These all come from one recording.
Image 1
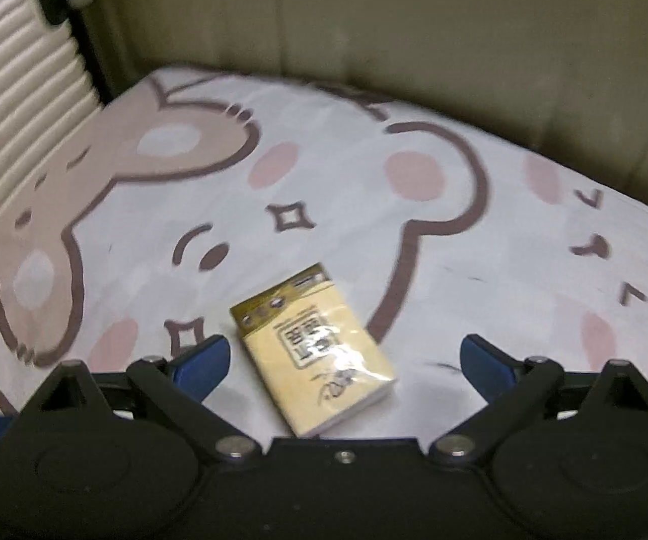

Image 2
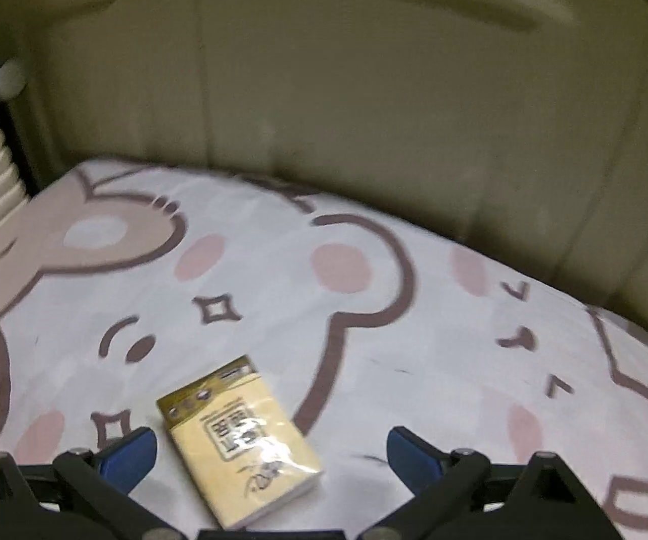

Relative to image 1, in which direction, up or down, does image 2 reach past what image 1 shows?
Up.

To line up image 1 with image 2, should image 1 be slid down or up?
Down.

